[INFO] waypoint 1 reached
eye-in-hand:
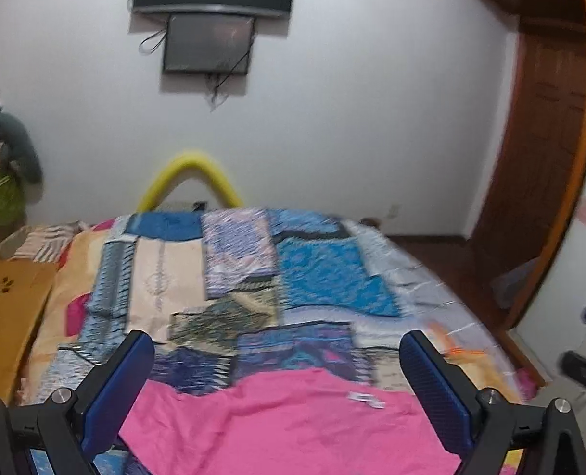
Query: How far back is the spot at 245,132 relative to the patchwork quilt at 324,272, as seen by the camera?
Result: 0.72 metres.
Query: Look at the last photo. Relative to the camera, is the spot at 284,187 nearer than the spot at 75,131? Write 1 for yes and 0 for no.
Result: 0
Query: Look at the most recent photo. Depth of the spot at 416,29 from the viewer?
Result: 1.32 metres.
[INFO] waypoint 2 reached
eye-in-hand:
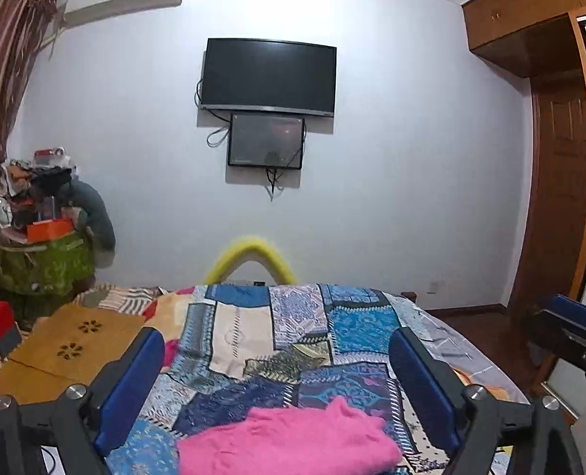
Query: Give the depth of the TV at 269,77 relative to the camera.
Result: 1.44 metres.
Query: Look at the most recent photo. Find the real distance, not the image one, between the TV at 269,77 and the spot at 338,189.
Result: 0.75 metres.
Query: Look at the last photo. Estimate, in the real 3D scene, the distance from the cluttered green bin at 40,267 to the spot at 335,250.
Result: 1.67 metres.
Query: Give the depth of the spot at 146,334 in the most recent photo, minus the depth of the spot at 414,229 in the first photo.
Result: -1.98 metres.
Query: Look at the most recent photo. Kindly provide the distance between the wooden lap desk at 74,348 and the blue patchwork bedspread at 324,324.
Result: 0.70 metres.
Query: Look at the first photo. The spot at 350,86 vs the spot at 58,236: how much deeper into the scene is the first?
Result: 0.70 metres.
